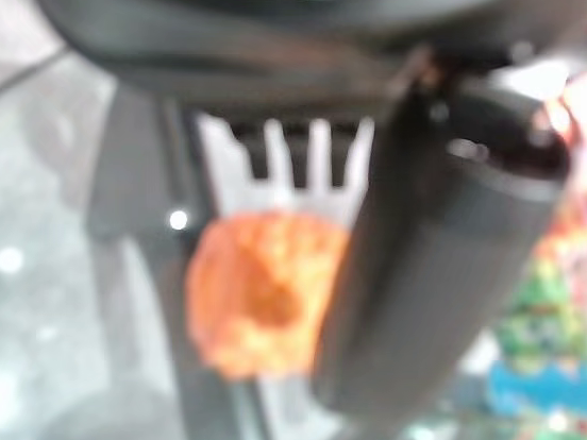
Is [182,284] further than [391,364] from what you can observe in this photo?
Yes

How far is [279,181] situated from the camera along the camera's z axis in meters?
0.261

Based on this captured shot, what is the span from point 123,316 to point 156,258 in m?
0.032

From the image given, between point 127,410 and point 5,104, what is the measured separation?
0.160 m

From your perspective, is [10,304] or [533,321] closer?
[10,304]

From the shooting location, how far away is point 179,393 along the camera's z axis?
173 mm

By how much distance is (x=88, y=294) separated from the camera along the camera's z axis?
0.167 metres

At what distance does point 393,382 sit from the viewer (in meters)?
0.063

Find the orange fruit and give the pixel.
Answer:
[261,291]

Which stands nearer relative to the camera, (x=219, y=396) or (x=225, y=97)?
(x=225, y=97)

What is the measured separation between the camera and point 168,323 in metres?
0.181

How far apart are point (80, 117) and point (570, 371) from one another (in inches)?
17.78

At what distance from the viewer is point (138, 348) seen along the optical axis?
0.170 metres

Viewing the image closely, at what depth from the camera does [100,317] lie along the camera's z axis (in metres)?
0.166

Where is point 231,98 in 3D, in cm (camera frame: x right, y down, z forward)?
(-1.3, -2.5, 6.7)

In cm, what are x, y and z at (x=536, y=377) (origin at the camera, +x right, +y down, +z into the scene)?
(24.8, 16.2, 30.7)

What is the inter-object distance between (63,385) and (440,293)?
17.2 cm

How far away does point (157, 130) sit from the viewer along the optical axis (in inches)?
8.01
